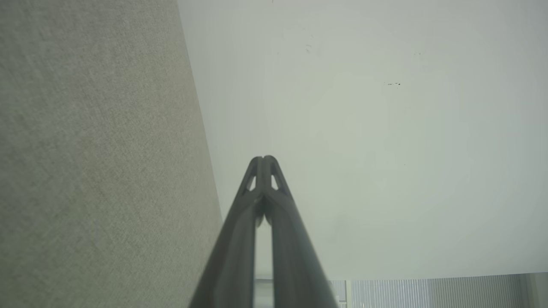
Let me know the depth of the spot at pixel (342, 96). (in cm) No need to be exact. Tell me briefly.

Its depth is about 56 centimetres.

Let me know the depth of the spot at pixel (155, 225). (in cm) No need to be exact. Tell me briefly.

Its depth is about 23 centimetres.

Let me know the depth of the spot at pixel (249, 119). (in cm) No need to be exact. Tell me briefly.

Its depth is about 63 centimetres.

